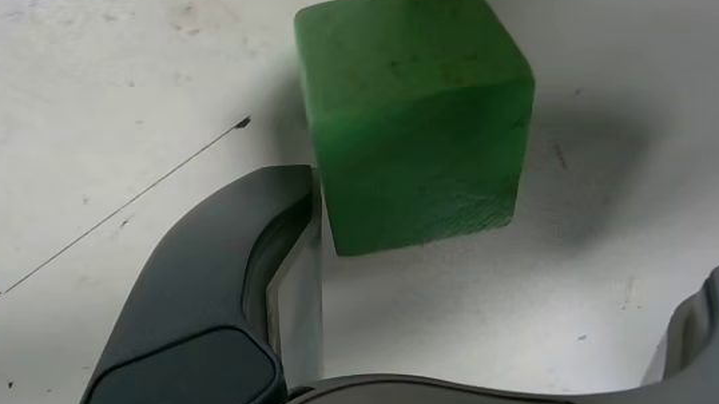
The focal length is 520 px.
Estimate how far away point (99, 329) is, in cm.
19.7
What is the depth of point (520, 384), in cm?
27.8
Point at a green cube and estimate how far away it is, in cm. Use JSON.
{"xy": [420, 83], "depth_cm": 9.1}
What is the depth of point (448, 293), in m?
0.20
